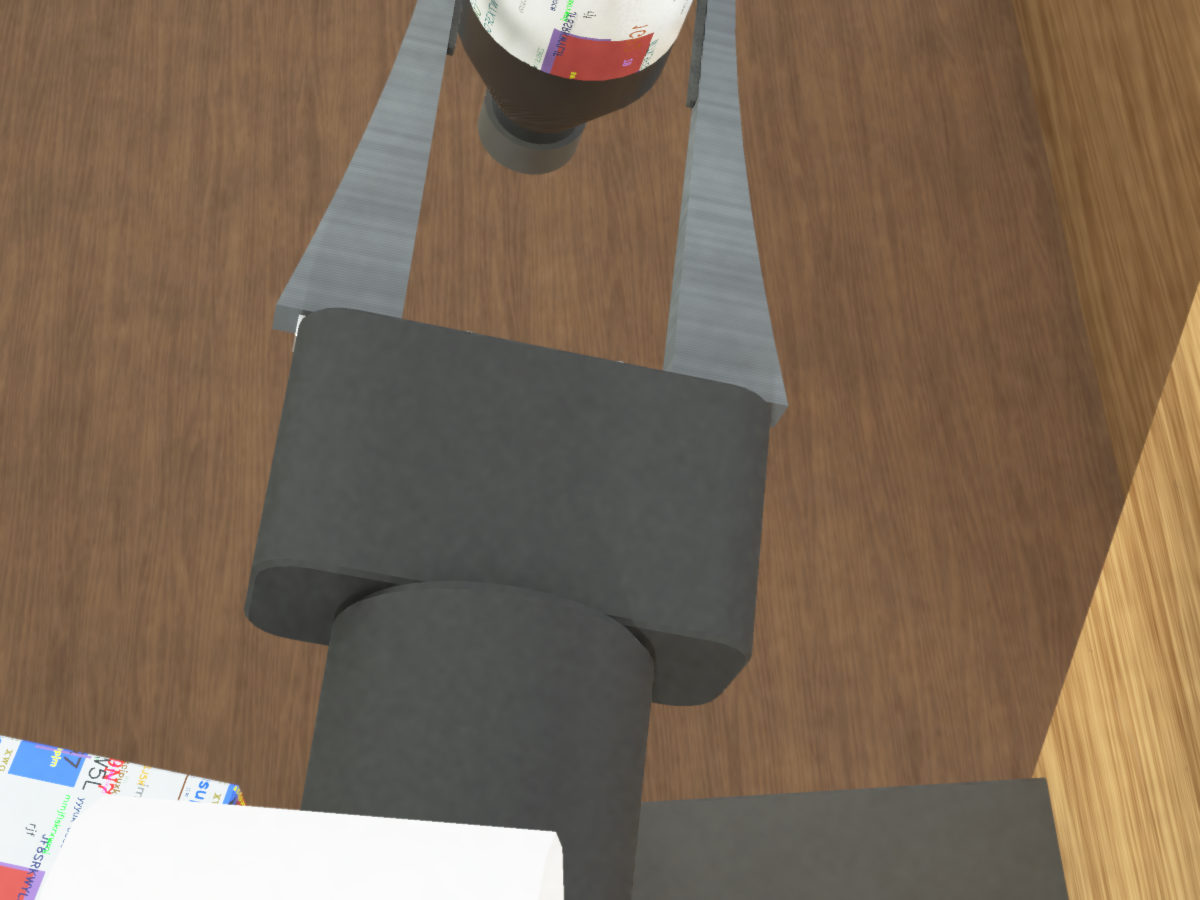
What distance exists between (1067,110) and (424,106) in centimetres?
134.2

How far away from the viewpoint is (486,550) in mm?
439

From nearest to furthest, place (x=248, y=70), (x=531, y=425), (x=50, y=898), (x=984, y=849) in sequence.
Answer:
(x=50, y=898)
(x=531, y=425)
(x=984, y=849)
(x=248, y=70)

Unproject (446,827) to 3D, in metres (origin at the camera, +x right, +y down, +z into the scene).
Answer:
(-0.020, 0.049, 0.273)

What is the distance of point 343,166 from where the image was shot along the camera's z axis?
1.866 m

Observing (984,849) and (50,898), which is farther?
(984,849)

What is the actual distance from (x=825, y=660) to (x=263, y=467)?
474 mm

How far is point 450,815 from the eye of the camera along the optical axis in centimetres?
40.3

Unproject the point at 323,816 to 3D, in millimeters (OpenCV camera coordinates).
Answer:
(-36, 48, 275)

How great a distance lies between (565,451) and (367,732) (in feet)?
0.251

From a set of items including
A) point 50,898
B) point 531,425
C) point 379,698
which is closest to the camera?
point 50,898

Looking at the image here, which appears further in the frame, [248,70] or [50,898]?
[248,70]

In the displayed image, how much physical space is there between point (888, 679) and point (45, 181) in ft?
2.835

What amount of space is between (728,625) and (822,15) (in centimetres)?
157.9

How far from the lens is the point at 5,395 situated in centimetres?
173.9

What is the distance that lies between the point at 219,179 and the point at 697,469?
4.818 ft

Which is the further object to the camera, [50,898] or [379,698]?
[379,698]

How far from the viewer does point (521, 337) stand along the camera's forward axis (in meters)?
1.757

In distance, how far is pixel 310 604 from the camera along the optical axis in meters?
0.449

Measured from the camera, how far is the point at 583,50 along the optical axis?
531 millimetres

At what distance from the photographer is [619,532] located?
44.8 centimetres

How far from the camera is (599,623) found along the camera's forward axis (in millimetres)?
430

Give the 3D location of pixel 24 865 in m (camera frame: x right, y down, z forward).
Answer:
(-0.151, 0.109, 0.555)
